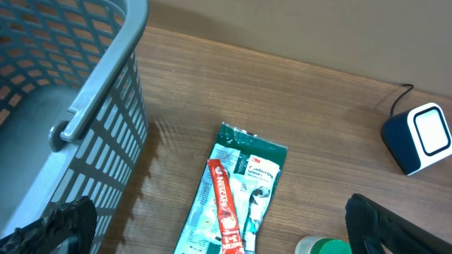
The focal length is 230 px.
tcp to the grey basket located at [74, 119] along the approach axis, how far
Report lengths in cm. ~7.3 cm
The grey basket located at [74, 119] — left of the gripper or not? Yes
